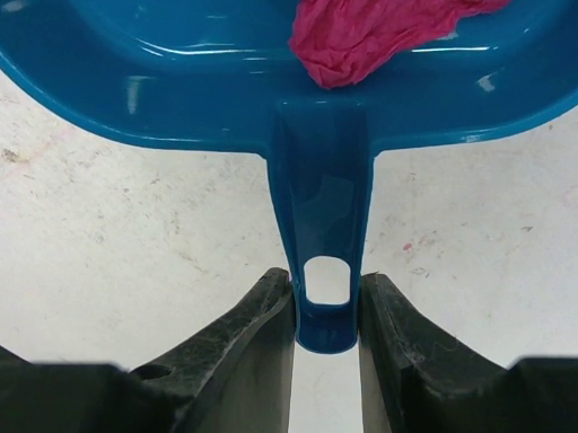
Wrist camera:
The spot at x=411, y=7 is how far from the camera?
[A] 17 mm
[B] 82 mm
[C] 38 mm
[D] 179 mm
[B] 82 mm
The spot at x=51, y=220 is how far from the camera?
[A] 255 mm
[B] 122 mm
[A] 255 mm
The spot at x=450, y=285 is how far from the camera?
[A] 298 mm
[B] 501 mm
[C] 178 mm
[A] 298 mm
The spot at x=183, y=368 is how far from the camera?
[A] 31 mm
[B] 49 mm
[C] 77 mm
[C] 77 mm
The spot at x=390, y=408 is how far from the camera?
[A] 81 mm
[B] 37 mm
[A] 81 mm
The spot at x=112, y=204 is how far from the camera?
[A] 168 mm
[B] 573 mm
[C] 381 mm
[D] 253 mm
[D] 253 mm
